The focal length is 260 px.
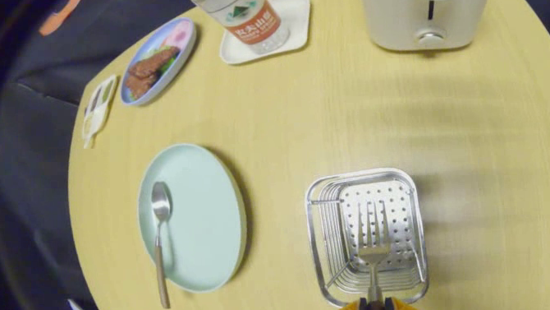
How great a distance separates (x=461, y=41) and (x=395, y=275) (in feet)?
1.023

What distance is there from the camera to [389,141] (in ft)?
0.861

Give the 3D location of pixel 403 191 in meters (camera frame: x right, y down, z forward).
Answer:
(0.127, 0.041, 0.240)

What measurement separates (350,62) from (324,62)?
0.033m

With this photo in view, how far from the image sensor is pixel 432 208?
0.226 m

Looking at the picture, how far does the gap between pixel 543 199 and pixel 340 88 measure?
281 millimetres

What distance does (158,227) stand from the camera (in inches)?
14.84

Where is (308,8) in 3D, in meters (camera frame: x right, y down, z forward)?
(0.022, -0.254, 0.344)

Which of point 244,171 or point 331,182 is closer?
point 331,182

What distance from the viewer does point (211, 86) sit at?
0.393 m

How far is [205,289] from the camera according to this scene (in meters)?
0.305

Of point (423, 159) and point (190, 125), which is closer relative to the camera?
point (423, 159)

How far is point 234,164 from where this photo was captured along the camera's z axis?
341 millimetres

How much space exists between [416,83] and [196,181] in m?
0.312

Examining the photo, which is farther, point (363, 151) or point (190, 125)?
point (190, 125)

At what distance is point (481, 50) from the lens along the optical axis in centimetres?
23.2

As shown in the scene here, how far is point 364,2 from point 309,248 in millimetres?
304

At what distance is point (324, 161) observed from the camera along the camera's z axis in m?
0.290

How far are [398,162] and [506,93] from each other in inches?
6.59

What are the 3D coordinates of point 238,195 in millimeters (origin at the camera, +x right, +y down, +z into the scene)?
(-44, 51, 303)

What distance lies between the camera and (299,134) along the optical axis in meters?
0.311
